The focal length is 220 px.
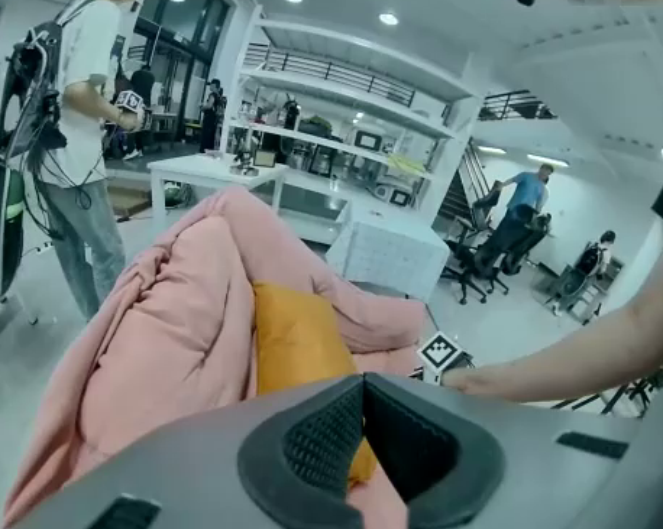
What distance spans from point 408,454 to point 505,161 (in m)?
6.192

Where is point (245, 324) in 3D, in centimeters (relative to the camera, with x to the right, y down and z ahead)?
(-13.5, 9.2, 32.7)

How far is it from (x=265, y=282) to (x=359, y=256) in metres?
0.827

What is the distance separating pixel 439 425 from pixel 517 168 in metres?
5.995

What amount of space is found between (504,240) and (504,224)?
5.78 inches

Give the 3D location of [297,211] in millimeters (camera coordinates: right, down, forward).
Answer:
(-389, -596, 2446)

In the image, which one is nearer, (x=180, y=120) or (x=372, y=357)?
(x=372, y=357)

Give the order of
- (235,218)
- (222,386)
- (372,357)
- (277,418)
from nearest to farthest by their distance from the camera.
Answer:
1. (277,418)
2. (222,386)
3. (235,218)
4. (372,357)

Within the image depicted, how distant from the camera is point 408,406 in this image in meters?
0.070

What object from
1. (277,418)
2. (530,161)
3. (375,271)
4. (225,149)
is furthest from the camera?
(530,161)

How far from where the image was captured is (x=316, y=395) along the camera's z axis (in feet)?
0.273

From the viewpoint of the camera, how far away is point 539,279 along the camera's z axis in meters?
3.194

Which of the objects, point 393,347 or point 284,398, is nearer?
point 284,398

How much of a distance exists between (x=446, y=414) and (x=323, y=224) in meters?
2.302

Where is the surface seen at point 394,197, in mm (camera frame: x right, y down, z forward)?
(594, -656, 1993)

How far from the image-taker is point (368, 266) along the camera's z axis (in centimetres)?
128.3

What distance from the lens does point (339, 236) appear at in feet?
4.110

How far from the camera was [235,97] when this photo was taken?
142.6 centimetres

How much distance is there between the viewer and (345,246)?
1.224 meters

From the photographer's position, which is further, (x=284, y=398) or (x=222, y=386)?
(x=222, y=386)

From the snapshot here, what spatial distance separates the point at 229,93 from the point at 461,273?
2.743 metres

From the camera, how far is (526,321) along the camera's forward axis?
187.0 cm

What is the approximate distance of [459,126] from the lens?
164.6cm
